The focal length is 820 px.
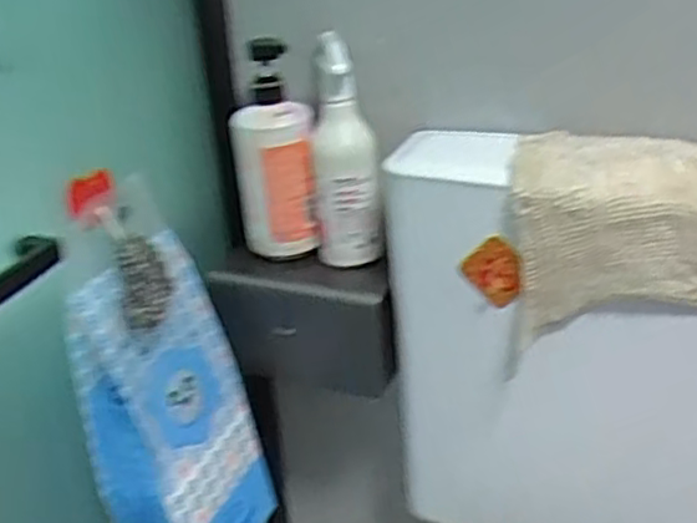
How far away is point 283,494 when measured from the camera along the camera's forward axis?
1170 millimetres

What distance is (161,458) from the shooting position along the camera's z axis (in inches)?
31.30

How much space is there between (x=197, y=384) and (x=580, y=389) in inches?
15.07

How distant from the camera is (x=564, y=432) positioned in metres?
0.815

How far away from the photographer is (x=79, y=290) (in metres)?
0.732

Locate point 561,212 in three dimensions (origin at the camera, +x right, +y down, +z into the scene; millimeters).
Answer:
(180, -42, 704)

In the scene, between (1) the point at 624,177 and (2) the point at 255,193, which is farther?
(2) the point at 255,193

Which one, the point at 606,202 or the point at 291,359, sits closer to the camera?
the point at 606,202

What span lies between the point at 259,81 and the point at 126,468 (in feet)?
1.365

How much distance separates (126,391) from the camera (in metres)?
0.770

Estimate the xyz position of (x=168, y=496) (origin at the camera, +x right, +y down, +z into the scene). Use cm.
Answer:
(-17.7, 23.1, 80.2)

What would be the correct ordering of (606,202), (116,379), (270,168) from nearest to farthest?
(606,202) → (116,379) → (270,168)

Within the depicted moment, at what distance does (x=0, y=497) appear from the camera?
77.7 centimetres

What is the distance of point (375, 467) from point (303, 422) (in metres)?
0.153

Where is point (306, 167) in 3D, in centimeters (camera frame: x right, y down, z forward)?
(-4.4, -9.8, 86.0)

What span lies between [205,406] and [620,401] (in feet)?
1.352

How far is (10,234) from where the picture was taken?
2.268 feet

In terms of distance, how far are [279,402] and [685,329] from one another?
50.1 centimetres

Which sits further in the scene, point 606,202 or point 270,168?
point 270,168

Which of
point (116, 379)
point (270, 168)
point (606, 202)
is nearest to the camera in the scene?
point (606, 202)

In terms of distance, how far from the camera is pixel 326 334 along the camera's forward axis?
0.903 meters

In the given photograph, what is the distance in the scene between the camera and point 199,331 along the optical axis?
0.863m

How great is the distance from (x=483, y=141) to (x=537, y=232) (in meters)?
0.134
